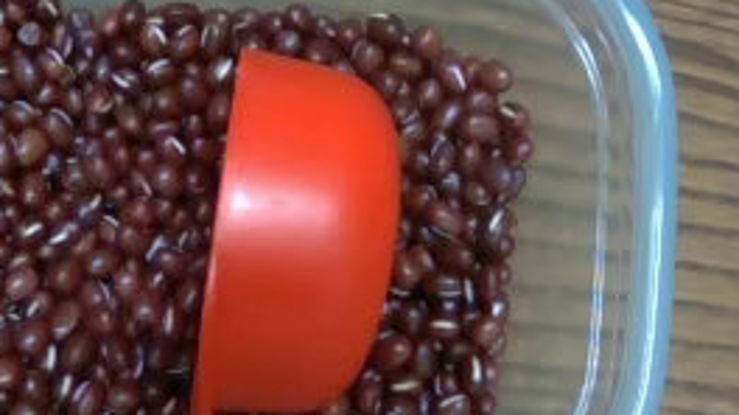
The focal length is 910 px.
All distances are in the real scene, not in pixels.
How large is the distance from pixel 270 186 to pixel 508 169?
6.7cm

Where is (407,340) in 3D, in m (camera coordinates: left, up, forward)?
(-0.007, -0.026, 0.177)

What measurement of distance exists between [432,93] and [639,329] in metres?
0.06

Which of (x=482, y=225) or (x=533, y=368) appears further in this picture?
(x=533, y=368)

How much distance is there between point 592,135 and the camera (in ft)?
0.80

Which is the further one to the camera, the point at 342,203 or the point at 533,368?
the point at 533,368

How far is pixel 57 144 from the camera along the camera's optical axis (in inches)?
6.41

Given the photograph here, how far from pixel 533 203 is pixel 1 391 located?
139 mm

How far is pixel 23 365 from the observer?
152mm

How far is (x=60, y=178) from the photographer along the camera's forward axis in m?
0.16

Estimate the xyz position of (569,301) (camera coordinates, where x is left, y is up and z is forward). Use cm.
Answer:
(-4.9, -2.4, 23.3)

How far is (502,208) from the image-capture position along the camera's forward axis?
0.619 feet

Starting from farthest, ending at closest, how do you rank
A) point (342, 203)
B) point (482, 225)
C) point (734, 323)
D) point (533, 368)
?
point (734, 323), point (533, 368), point (482, 225), point (342, 203)

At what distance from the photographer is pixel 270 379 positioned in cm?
14.0

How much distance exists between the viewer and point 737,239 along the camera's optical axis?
25.3 centimetres

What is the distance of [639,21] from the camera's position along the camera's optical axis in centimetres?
16.4

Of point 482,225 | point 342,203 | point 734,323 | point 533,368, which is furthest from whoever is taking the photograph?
point 734,323

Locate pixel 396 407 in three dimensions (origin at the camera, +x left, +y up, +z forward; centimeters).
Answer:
(-0.5, -3.8, 17.2)

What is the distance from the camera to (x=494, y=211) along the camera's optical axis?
18.8 cm

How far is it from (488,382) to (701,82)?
12.2 cm

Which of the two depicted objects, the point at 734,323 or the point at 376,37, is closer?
the point at 376,37

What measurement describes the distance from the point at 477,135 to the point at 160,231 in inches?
2.61

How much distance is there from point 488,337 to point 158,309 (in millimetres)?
65
